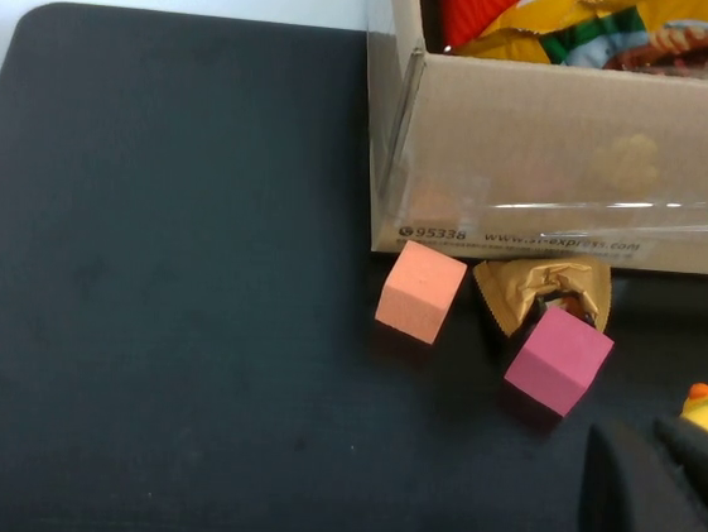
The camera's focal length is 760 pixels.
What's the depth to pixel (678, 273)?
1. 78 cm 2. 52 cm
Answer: 2
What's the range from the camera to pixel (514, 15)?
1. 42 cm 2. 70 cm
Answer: 1
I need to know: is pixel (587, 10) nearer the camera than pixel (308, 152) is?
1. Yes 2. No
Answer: 1
